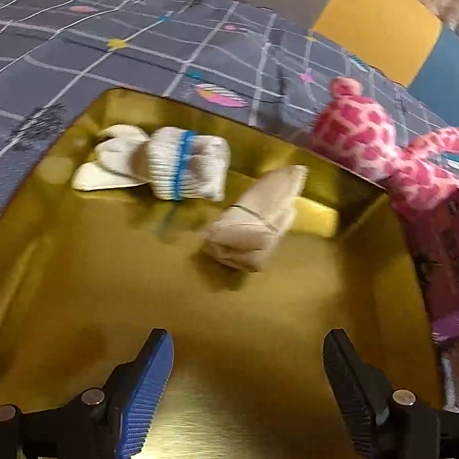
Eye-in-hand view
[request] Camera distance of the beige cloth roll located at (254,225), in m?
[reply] 0.225 m
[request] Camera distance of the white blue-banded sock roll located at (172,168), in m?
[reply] 0.203 m
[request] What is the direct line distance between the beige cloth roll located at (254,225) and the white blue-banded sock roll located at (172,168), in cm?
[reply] 7.0 cm
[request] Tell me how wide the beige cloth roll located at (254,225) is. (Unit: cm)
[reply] 4.5 cm
